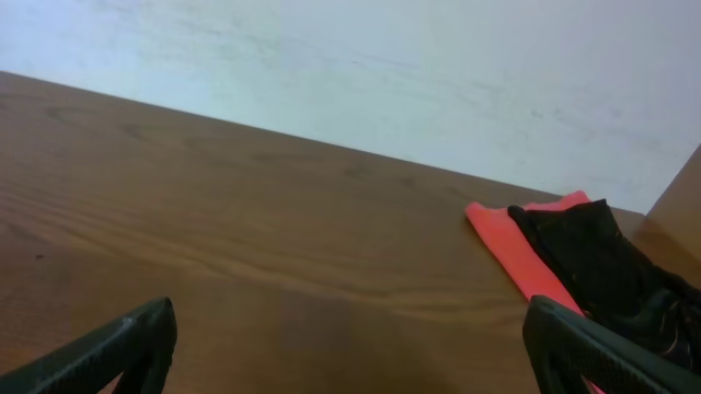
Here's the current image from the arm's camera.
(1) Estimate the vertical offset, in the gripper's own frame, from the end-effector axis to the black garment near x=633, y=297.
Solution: Down by 18.5 cm.
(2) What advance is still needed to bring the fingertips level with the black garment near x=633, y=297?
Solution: Roughly 22.9 cm.
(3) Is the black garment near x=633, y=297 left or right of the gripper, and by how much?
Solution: Right by 30.6 cm.
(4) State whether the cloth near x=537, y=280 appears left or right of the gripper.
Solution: Right.
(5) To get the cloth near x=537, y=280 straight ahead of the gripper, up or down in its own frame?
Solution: Down.
